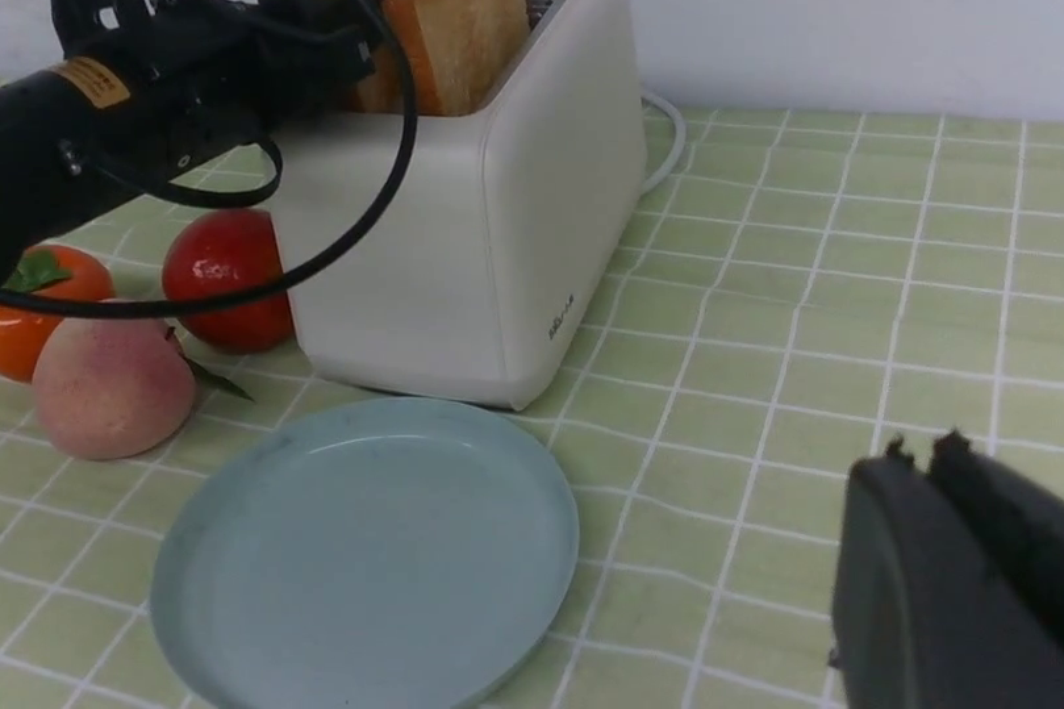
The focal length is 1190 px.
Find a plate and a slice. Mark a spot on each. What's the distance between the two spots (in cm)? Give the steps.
Plate: at (367, 562), depth ~ 53.1 cm
Slice: at (460, 7), depth ~ 54.0 cm
Offset in the image plane ~ 25.3 cm
Depth offset = 54.0 - 53.1 = 0.9 cm
Straight-line distance = sqrt(offset in the image plane**2 + depth offset**2) = sqrt(25.3**2 + 0.9**2) = 25.3 cm
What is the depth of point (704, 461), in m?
0.553
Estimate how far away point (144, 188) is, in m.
0.445
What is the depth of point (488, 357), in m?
0.553
